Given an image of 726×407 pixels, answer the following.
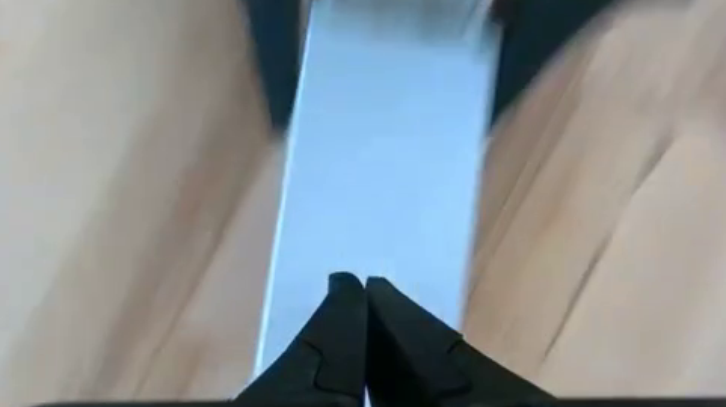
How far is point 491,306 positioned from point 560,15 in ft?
0.336

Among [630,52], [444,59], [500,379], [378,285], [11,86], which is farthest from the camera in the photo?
[630,52]

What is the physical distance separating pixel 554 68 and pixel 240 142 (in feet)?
0.393

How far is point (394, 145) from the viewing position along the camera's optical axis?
0.384ft

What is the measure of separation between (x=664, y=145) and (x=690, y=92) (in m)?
0.023

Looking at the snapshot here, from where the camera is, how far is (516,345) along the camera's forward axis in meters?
0.183

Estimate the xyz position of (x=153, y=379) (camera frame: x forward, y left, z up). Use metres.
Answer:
(0.159, 0.072, -0.060)

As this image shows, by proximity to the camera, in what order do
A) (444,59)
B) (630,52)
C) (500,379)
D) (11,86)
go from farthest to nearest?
1. (630,52)
2. (11,86)
3. (444,59)
4. (500,379)

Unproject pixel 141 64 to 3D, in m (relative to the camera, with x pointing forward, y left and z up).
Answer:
(0.163, 0.077, 0.048)

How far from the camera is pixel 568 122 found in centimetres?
19.0

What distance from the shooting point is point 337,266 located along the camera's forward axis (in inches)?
4.31

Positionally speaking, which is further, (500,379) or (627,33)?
(627,33)

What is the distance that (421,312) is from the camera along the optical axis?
0.085 m

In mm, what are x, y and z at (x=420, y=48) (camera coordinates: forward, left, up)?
(123, -14, 38)

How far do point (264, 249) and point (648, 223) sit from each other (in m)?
0.145

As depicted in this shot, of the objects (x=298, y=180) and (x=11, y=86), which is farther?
(x=11, y=86)

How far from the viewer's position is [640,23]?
19.7 cm

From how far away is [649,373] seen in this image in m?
0.192

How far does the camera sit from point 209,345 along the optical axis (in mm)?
163

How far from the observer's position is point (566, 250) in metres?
0.188

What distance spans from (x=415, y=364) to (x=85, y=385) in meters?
0.140

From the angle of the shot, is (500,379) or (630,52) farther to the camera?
(630,52)

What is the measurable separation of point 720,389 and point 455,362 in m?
0.188
